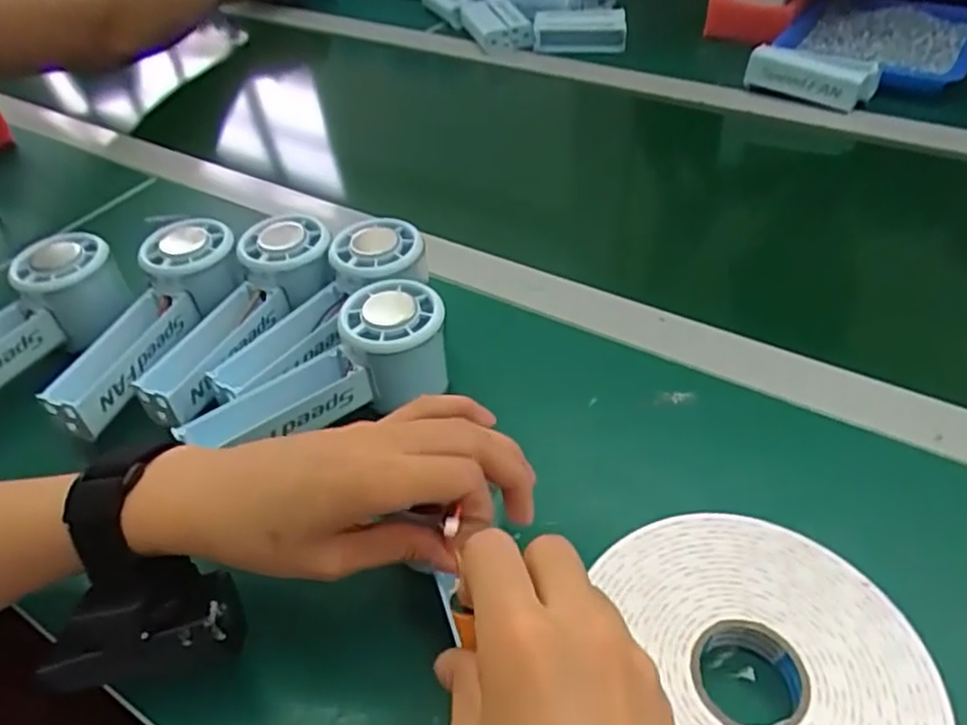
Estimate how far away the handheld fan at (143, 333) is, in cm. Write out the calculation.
Endpoints: (226, 225), (50, 415)
Actual size ≈ 15.2 cm
Size in the image = sqrt((226 - 50)^2 + (415 - 225)^2) = 259 px
Focal length ≈ 710 px
Depth = focal length * actual size / size in the image = 710 * 15.2 / 259 = 41.7 cm
